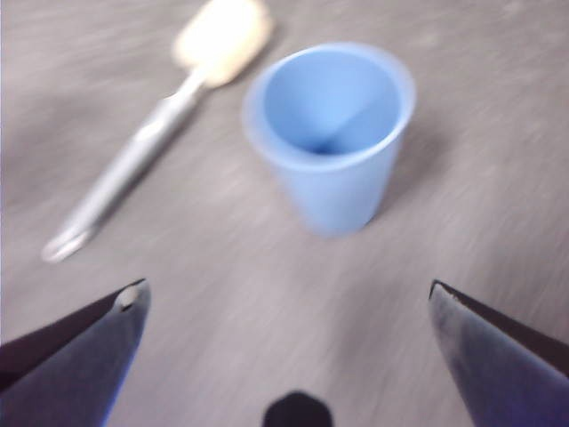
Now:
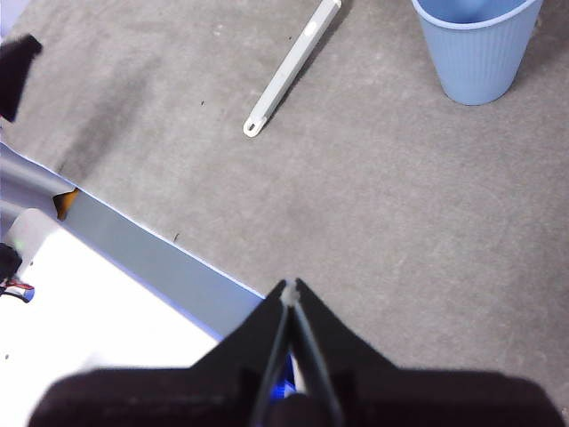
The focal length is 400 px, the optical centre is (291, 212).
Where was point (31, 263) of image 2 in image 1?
out of view
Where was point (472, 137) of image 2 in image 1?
[337, 277]
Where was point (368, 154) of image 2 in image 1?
[213, 296]
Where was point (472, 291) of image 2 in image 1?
out of view
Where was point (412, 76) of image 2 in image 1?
[268, 197]
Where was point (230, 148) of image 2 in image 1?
[22, 281]
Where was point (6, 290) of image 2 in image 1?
out of view
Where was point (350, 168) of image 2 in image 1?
[189, 316]
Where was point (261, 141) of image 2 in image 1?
[68, 273]
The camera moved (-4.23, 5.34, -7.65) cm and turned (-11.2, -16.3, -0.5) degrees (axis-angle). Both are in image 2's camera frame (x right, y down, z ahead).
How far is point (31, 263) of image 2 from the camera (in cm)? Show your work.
In image 1: out of view, so can't triangulate
Depth: about 47.6 cm
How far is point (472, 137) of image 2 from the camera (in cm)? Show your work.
In image 1: (337, 277)
Lens distortion: small
Without the rotation = (337, 277) rotated by (11.2, 16.3, 0.5) degrees = (458, 201)
Disparity in y = 201 - 137 = 64 px
Pixels from centre = 201 - 212 = -11 px
Depth = (focal length * move down - pixels from centre * move ahead) / disparity = (400 * 5.34 - (-11) * (-7.65)) / 64 = (2136 - 84.15) / 64 = 2051.85 / 64 = 32.1 cm
